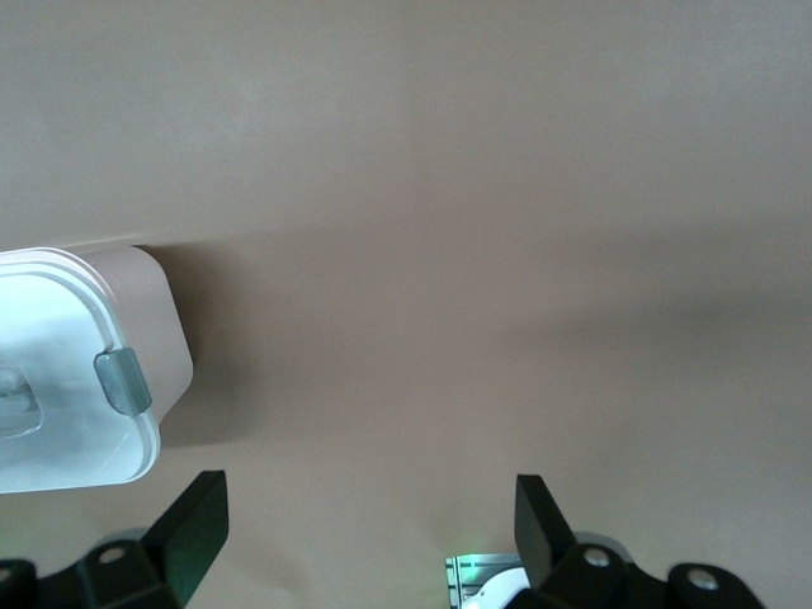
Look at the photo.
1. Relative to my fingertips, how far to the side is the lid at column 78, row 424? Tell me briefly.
Measured left/right from the fingertips, the lid at column 78, row 424 sits 31.1 centimetres left.
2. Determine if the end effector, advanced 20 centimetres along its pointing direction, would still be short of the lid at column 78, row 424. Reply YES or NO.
YES
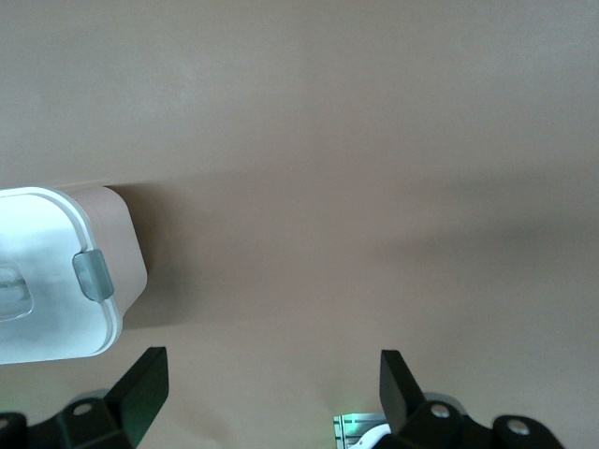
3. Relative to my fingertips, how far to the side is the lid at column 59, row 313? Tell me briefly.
Measured left/right from the fingertips, the lid at column 59, row 313 sits 30.9 centimetres left.
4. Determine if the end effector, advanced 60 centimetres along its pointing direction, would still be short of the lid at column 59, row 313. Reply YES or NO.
NO
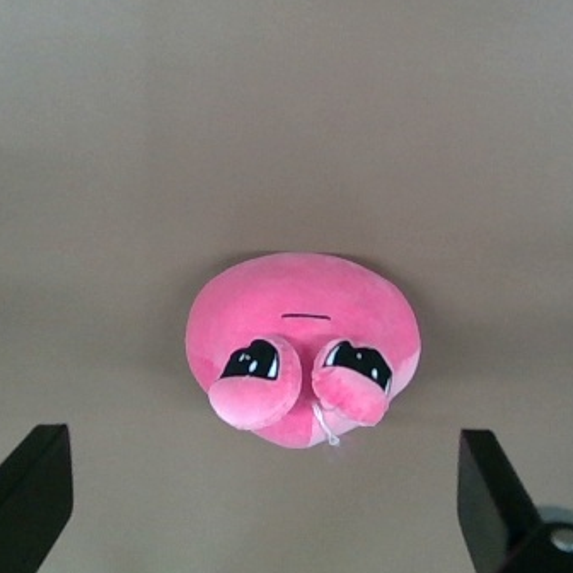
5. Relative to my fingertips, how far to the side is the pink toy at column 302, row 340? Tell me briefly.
Measured left/right from the fingertips, the pink toy at column 302, row 340 sits 0.4 centimetres right.
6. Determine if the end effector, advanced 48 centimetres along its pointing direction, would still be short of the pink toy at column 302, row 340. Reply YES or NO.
NO
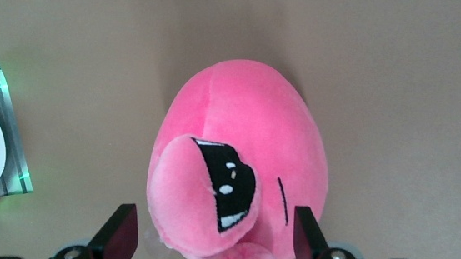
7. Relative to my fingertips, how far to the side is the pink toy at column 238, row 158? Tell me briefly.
Measured left/right from the fingertips, the pink toy at column 238, row 158 sits 1.1 centimetres right.
